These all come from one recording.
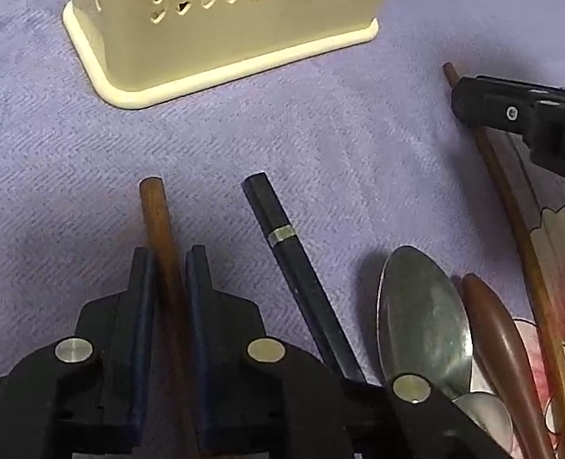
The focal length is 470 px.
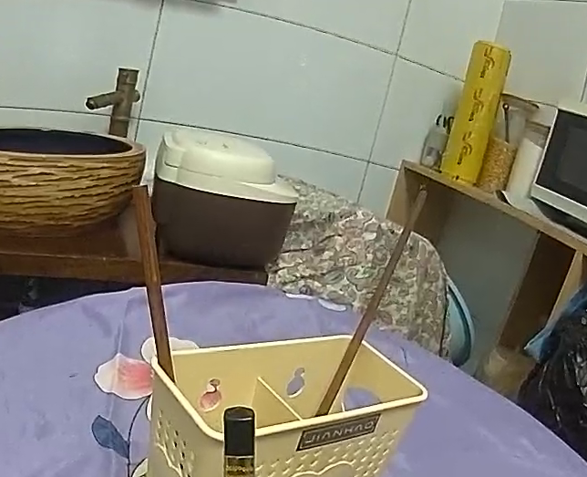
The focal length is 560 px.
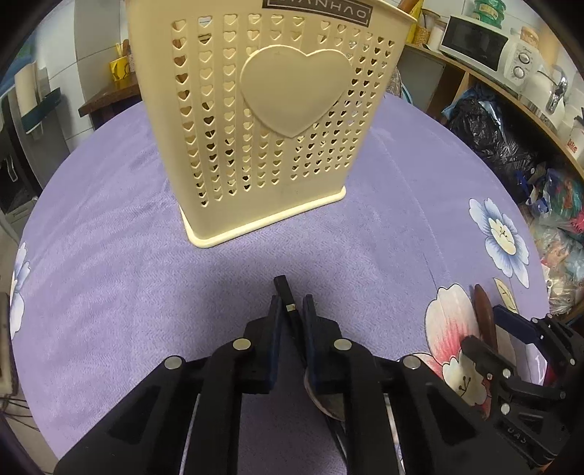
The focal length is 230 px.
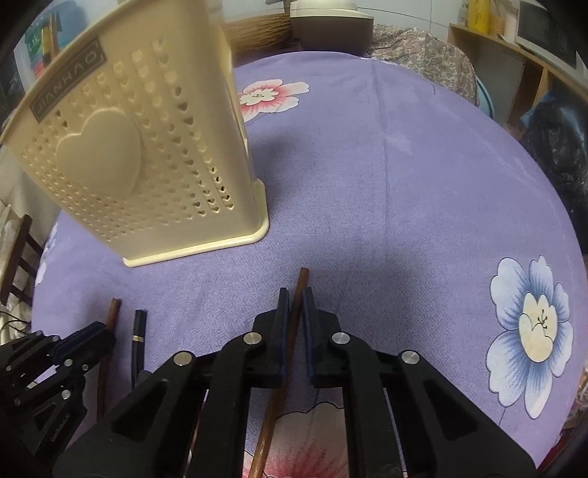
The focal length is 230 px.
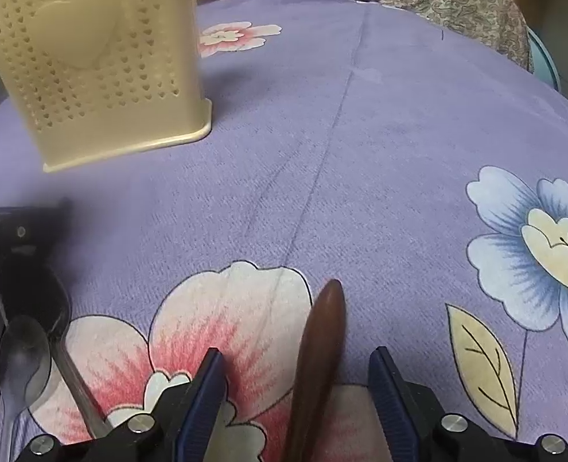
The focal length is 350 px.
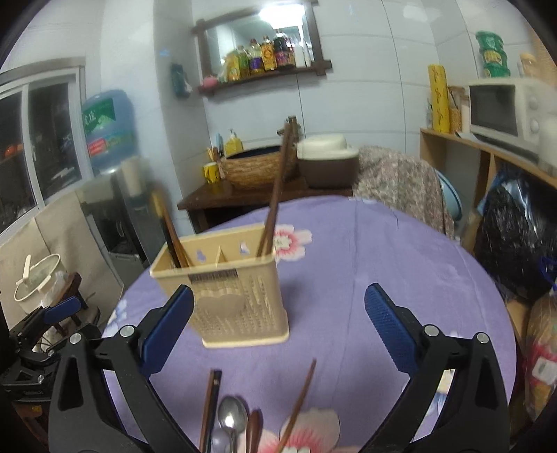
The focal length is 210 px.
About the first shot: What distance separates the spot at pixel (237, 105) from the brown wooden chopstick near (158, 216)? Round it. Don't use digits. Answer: two inches
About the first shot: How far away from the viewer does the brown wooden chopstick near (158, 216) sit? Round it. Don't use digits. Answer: five inches
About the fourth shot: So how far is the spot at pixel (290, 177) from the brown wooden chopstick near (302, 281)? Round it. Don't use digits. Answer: four inches
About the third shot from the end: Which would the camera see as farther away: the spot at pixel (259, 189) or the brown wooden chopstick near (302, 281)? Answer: the spot at pixel (259, 189)
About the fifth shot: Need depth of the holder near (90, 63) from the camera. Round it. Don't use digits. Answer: seven inches
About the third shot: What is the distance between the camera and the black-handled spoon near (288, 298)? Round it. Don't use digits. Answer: five inches
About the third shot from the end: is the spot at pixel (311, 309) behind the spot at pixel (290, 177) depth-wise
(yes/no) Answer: no
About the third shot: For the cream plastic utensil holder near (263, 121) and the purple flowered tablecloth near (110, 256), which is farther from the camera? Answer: the purple flowered tablecloth
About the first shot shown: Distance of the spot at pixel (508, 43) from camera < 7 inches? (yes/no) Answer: no
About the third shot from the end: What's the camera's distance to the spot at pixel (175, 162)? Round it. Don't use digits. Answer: four inches
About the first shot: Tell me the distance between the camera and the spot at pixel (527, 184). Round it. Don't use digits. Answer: eight inches
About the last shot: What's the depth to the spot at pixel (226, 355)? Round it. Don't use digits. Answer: ten inches
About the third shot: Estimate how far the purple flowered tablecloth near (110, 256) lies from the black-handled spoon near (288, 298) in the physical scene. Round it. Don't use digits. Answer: five inches
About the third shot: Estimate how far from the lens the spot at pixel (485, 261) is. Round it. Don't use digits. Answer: seven inches
